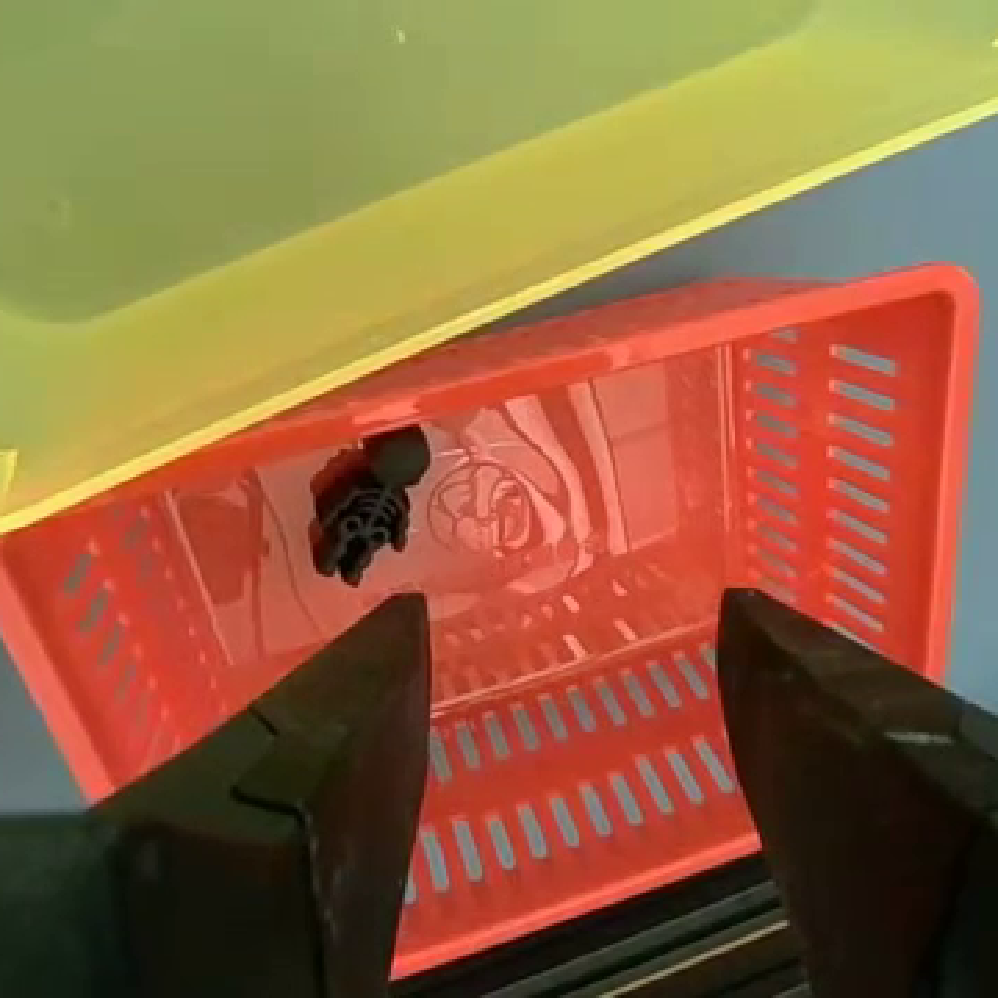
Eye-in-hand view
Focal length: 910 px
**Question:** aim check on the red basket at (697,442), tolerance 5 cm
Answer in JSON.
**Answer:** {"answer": true}

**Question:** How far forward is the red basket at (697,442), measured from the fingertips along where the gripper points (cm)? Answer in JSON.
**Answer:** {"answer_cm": 10.0}

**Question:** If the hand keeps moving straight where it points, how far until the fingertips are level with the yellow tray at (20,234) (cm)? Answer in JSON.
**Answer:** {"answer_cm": 6.1}

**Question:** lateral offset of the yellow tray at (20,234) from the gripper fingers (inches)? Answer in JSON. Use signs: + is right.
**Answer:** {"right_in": -3.5}

